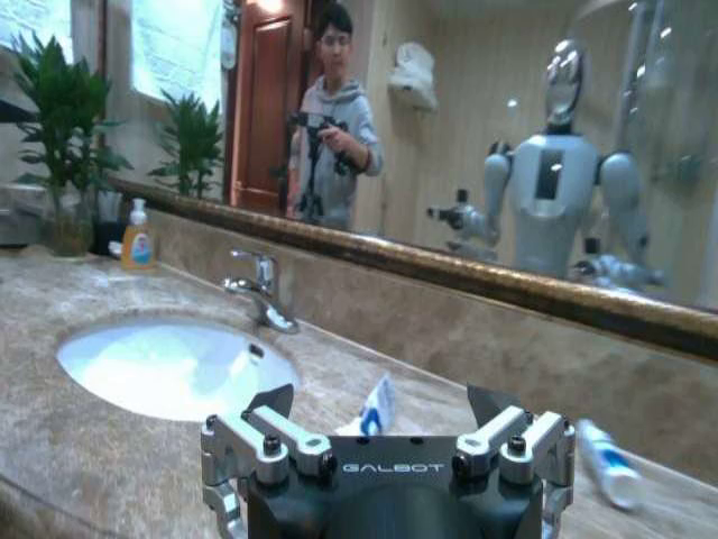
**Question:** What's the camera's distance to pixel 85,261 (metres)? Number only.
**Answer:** 1.075

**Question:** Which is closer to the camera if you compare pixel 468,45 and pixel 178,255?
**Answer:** pixel 178,255

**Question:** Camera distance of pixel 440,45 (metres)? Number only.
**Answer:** 3.082

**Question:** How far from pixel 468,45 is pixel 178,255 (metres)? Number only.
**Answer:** 2.712

